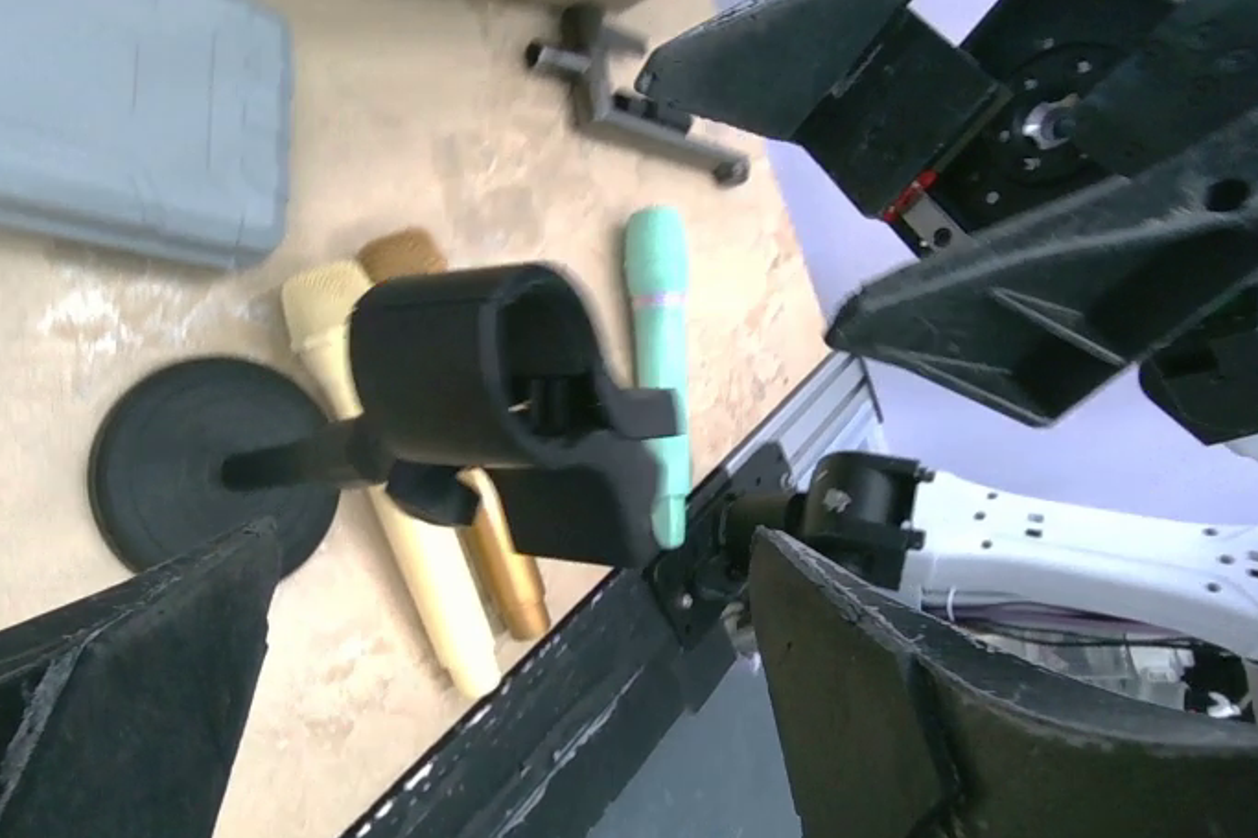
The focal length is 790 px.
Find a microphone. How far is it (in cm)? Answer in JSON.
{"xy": [656, 234], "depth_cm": 55.0}
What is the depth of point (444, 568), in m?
0.402
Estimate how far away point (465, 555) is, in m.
0.443
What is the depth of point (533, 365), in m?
0.185
